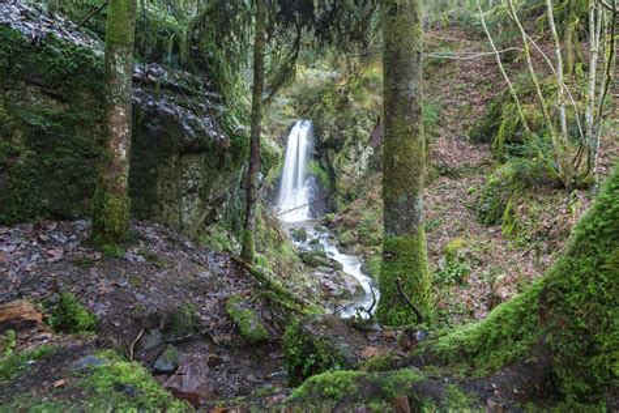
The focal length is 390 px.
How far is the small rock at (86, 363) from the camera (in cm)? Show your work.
Opposite edges: (70, 365), (105, 359)
Real size ≈ 23.1 cm
Size in pixels = sqrt((105 - 70)^2 + (365 - 359)^2) = 36 px
Depth = focal length * real size / size in pixels = 390 * 23.1 / 36 = 250.2 cm
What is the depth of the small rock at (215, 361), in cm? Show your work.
Opposite edges: (206, 361), (224, 361)
Real size ≈ 18.8 cm
Size in pixels = 224 - 206 = 18 px
Depth = focal length * real size / size in pixels = 390 * 18.8 / 18 = 407.3 cm
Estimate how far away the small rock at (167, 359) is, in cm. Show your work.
Opposite edges: (168, 345), (168, 374)
Real size ≈ 27.5 cm
Size in pixels = 374 - 345 = 29 px
Depth = focal length * real size / size in pixels = 390 * 27.5 / 29 = 369.8 cm
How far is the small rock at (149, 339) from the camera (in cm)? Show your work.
Opposite edges: (140, 341), (163, 341)
Real size ≈ 23.8 cm
Size in pixels = 163 - 140 = 23 px
Depth = focal length * real size / size in pixels = 390 * 23.8 / 23 = 403.6 cm
